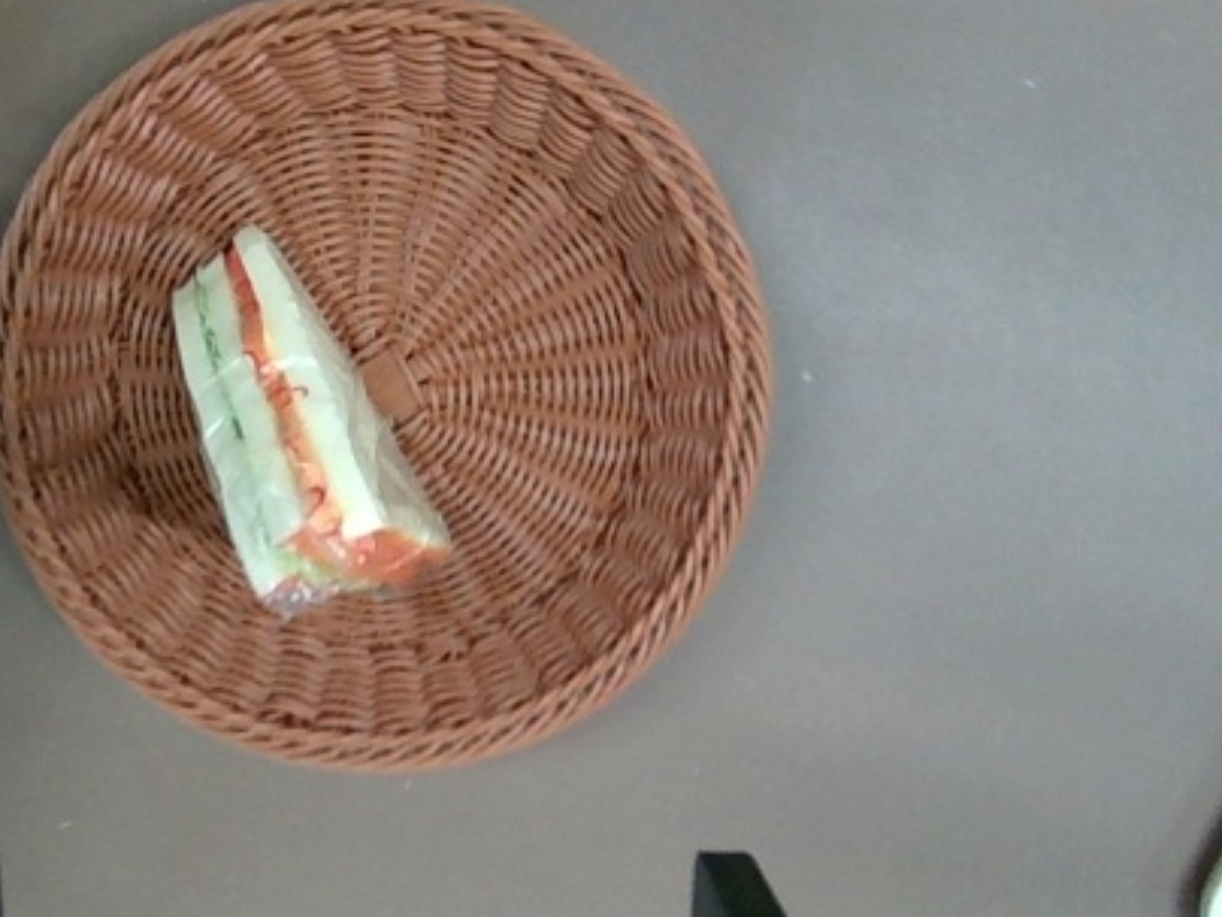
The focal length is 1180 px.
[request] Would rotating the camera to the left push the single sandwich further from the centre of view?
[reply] no
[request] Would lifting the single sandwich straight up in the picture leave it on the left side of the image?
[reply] yes
